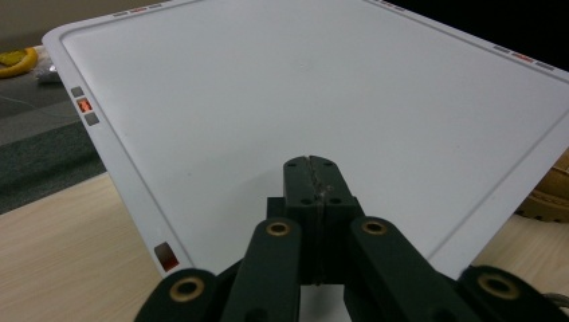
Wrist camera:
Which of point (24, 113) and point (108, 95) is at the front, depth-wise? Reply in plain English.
Pretty sure it's point (108, 95).
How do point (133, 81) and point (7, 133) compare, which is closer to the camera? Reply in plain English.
The closer one is point (133, 81).
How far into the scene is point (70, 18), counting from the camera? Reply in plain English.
43.8 in, roughly.
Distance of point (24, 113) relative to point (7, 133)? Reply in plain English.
About 5.3 in.
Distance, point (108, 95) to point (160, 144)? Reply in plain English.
Just about 2.0 in.
